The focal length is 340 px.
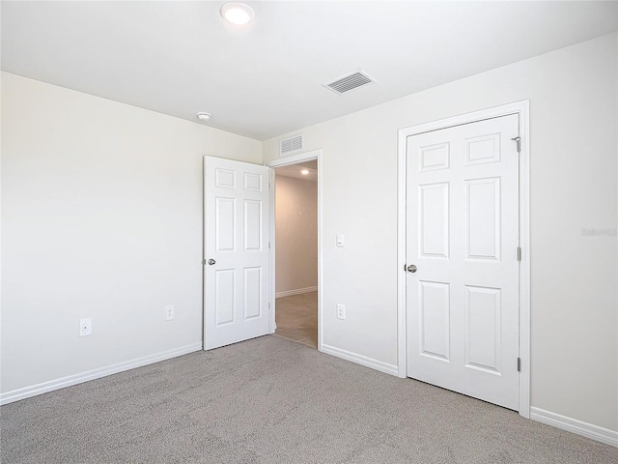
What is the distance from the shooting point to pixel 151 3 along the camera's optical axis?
5.65ft

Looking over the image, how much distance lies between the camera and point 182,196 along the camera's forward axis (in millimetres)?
3467

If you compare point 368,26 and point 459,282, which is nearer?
point 368,26

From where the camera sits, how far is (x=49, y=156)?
2625 mm

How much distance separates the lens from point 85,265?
2807mm

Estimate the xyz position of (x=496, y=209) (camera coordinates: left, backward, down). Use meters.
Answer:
(-1.32, -2.39, -0.16)

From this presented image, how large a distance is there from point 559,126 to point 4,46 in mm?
3511

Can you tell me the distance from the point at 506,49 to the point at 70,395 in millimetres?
3863

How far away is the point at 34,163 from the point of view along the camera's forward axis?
8.37 feet

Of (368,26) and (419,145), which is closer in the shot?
(368,26)

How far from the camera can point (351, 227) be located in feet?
10.7

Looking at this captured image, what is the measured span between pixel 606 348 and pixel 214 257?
10.5ft

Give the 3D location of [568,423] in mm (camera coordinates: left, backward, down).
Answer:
(-1592, -2086, 1177)

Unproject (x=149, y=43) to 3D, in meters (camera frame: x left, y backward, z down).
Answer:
(0.97, -2.07, -1.15)

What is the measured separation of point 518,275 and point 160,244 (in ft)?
9.90

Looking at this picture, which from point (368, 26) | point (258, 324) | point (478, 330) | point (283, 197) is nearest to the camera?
point (368, 26)

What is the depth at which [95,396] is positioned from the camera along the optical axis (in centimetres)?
253

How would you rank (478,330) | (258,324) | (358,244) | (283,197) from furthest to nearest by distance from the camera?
(283,197) > (258,324) > (358,244) > (478,330)

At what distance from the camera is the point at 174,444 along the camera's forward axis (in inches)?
77.0

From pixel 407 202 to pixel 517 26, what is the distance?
53.5 inches

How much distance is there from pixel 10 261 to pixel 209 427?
185 cm

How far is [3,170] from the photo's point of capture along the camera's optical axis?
2.41 metres

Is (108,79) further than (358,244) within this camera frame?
No
